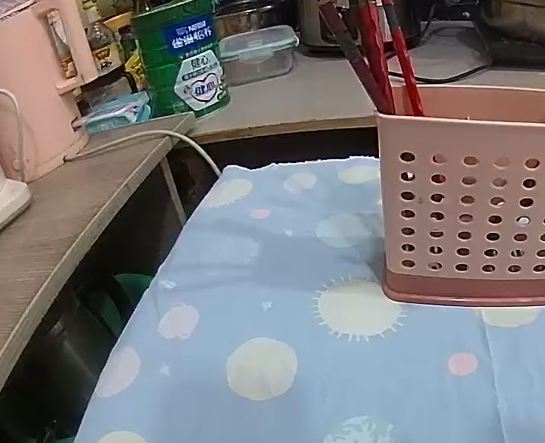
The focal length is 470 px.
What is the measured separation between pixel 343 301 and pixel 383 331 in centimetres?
4.3

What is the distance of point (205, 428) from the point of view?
27.6 centimetres

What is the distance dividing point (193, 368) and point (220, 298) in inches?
2.71

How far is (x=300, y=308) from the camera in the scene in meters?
0.35

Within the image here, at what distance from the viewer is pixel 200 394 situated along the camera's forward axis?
0.980 ft

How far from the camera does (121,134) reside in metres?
0.68

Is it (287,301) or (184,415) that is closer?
(184,415)

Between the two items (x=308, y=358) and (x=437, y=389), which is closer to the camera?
(x=437, y=389)

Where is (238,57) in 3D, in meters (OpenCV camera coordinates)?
(-0.071, -0.286, 0.796)

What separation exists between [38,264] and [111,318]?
0.906ft

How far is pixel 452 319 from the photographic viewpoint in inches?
12.07

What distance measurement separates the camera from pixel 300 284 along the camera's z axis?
0.37m

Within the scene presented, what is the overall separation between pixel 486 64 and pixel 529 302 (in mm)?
557

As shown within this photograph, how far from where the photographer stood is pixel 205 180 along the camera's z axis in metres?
0.82

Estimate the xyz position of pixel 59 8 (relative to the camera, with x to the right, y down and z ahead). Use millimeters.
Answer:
(-309, -297, 559)

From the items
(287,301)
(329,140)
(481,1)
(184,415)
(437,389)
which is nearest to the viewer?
(437,389)

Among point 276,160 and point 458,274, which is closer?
point 458,274

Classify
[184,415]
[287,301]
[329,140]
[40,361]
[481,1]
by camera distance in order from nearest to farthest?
[184,415] < [287,301] < [40,361] < [329,140] < [481,1]

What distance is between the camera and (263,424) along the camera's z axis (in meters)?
0.27

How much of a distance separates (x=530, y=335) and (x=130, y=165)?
468 millimetres

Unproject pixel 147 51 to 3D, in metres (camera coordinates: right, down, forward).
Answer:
(-0.200, -0.258, 0.671)

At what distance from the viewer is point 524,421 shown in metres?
0.23

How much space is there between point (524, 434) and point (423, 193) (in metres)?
0.16
